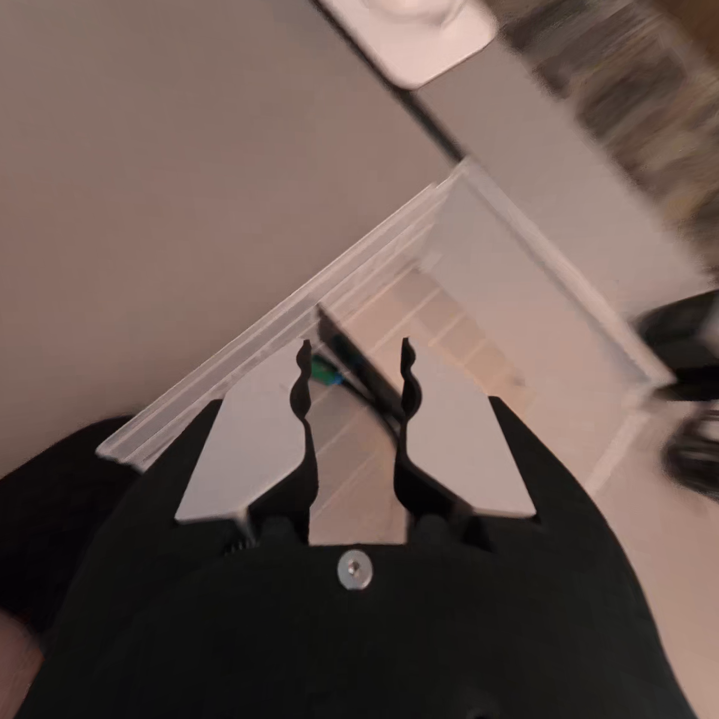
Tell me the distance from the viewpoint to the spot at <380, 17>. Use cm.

Approximately 35 cm.

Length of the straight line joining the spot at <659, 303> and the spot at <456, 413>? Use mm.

~435 mm

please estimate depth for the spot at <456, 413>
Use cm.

Its depth is about 9 cm.

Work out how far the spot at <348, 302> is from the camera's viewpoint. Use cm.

25 cm, roughly.

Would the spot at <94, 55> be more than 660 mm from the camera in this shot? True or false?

False.

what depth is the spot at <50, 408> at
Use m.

The spot at <50, 408> sits about 0.23 m away.

